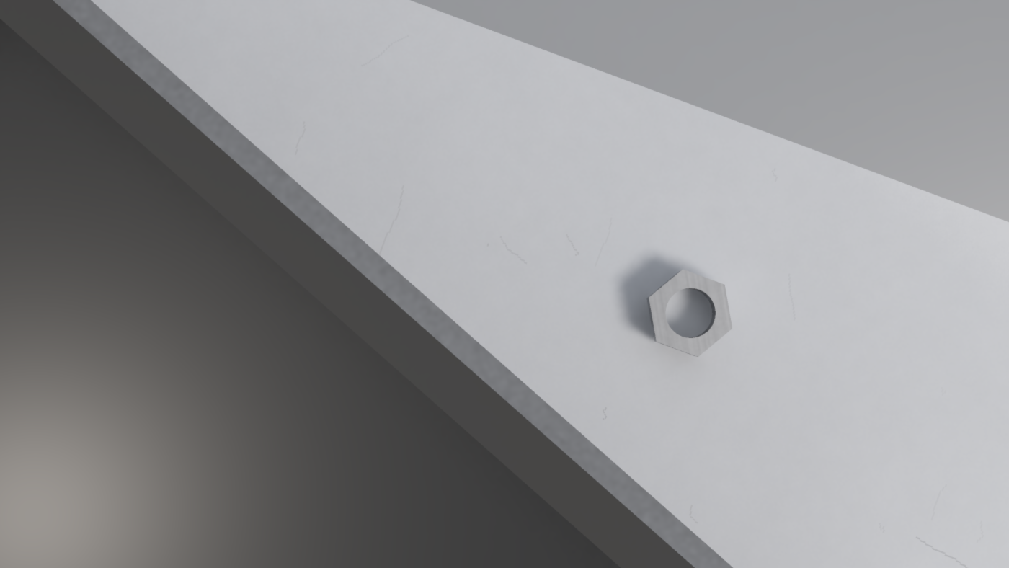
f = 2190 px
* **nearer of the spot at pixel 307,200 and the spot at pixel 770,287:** spot at pixel 307,200
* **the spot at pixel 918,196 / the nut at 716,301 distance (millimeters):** 50
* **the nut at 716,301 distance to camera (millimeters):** 455
